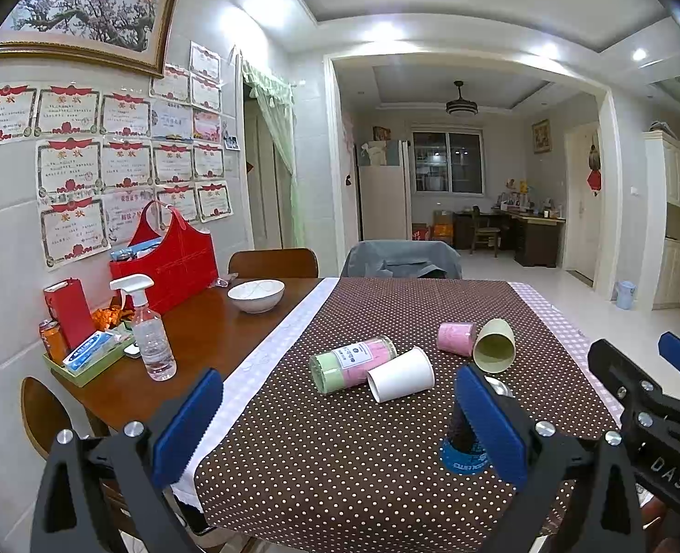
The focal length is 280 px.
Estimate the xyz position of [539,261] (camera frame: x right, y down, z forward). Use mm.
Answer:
(2905, -251, 3395)

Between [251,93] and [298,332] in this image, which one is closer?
[298,332]

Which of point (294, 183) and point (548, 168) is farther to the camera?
point (548, 168)

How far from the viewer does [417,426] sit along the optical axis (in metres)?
0.34

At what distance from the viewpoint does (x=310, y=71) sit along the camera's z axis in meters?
2.23

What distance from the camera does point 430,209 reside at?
501.8 centimetres

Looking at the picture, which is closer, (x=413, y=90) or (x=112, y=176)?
(x=112, y=176)

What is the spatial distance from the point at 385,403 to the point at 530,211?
16.310ft

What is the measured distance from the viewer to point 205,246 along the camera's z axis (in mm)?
1005

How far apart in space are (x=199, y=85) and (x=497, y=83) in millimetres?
3862

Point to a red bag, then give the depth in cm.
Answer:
[169, 265], 81.6 cm

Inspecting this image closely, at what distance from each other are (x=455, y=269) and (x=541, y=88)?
3.76 metres

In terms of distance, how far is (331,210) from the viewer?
257.9 cm

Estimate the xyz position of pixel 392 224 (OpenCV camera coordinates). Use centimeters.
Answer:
(76.2, -75.2, 402.5)

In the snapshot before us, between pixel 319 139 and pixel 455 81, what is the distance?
2476mm

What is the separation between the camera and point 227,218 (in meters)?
1.50

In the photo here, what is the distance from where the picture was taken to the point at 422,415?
362mm

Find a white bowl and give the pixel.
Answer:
(255, 295)

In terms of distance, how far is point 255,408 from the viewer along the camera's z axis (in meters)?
0.40

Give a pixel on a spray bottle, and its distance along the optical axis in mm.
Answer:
(148, 330), 444 mm

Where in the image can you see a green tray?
(88, 355)
